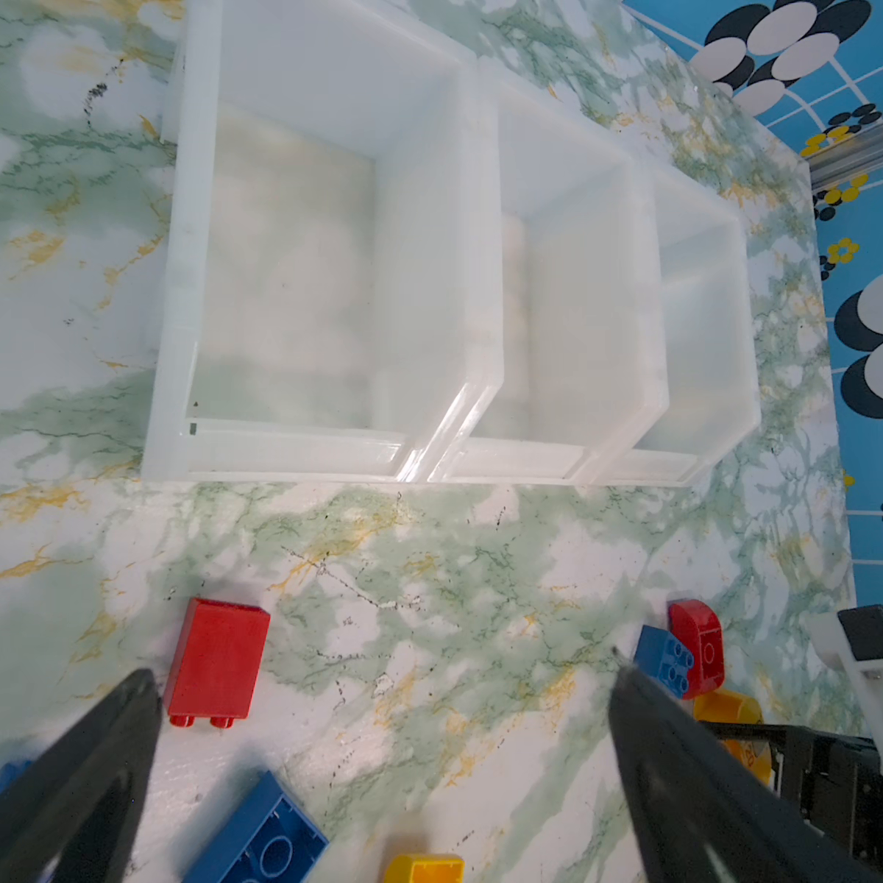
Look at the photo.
the container at <330, 366> camera depth:
252 mm
fingertips to the blue brick at <271, 844>:
44 mm left, 148 mm down, 44 mm forward
remaining stroke from fingertips to the red lego at <227, 630>:
82 mm
the red lego at <227, 630> left/right of gripper:
left
the container at <330, 366> horizontal offset from tool tip:
24 mm left
